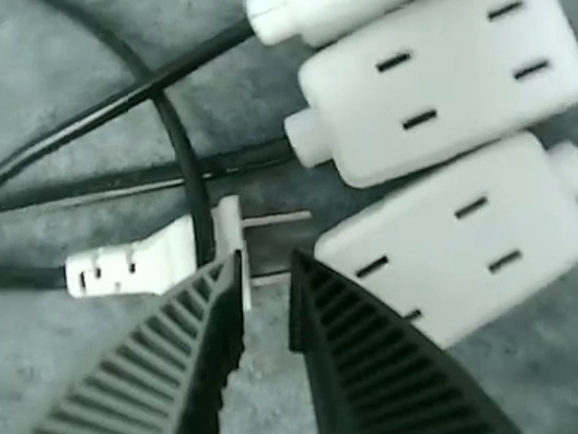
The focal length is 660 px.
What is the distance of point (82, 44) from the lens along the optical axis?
12.4 cm

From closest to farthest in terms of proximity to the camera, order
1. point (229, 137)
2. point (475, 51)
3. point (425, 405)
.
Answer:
point (425, 405)
point (475, 51)
point (229, 137)

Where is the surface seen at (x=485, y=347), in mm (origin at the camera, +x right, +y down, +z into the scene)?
(38, 25, 129)

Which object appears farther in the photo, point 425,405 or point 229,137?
point 229,137

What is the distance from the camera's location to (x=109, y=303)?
0.432ft

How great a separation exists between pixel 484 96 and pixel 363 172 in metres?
0.023

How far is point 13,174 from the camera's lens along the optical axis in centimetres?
12.5

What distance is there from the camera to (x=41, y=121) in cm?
12.7

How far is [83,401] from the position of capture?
0.087 m

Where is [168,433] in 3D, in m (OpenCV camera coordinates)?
(-0.015, 0.026, 0.083)

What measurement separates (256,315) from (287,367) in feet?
0.040

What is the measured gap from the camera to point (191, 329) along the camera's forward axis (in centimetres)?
9.9

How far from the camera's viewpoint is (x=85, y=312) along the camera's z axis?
0.133m

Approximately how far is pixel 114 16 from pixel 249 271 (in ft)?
0.179

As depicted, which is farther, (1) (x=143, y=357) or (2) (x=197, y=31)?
(2) (x=197, y=31)

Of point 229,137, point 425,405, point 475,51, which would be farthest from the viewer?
point 229,137

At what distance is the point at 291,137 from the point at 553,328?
6.2 centimetres

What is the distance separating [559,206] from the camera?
110mm

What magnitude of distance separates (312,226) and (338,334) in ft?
0.108

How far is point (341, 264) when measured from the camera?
11.6cm

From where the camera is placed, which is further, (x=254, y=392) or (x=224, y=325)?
(x=254, y=392)

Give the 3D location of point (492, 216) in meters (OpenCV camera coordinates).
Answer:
(0.034, 0.000, 0.112)

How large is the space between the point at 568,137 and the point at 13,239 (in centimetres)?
10.8
